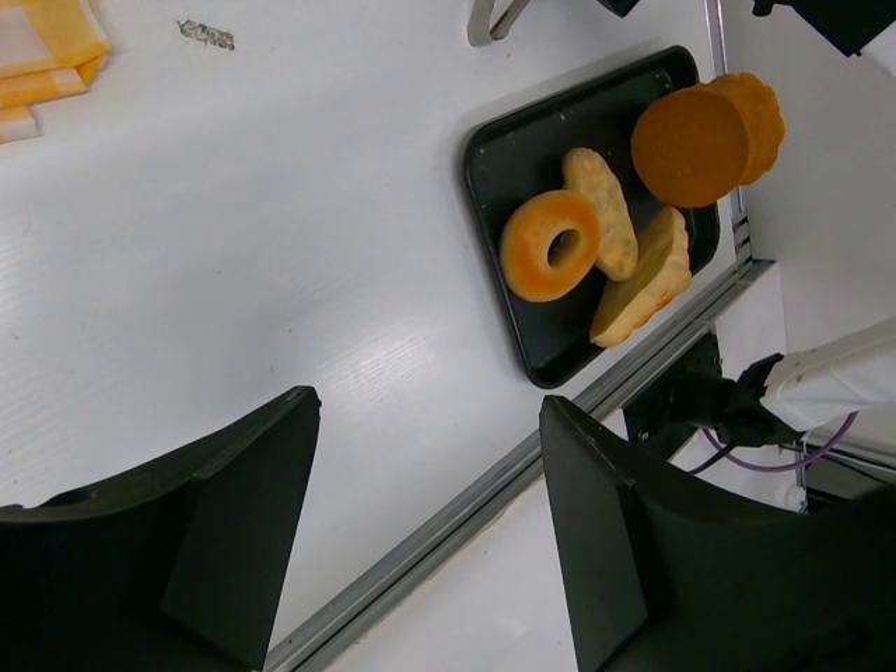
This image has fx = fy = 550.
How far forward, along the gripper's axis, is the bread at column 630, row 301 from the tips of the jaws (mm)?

274 millimeters.

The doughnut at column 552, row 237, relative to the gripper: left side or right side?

Right.

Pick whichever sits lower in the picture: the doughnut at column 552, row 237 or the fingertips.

The fingertips.

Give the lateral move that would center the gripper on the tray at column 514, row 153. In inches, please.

Right 2.4 inches.

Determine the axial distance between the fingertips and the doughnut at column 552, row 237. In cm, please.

27.1 centimeters.

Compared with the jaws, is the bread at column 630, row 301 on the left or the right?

Right.

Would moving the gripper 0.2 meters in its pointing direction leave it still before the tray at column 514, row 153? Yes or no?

Yes.

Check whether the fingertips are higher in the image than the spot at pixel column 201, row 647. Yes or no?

Yes.

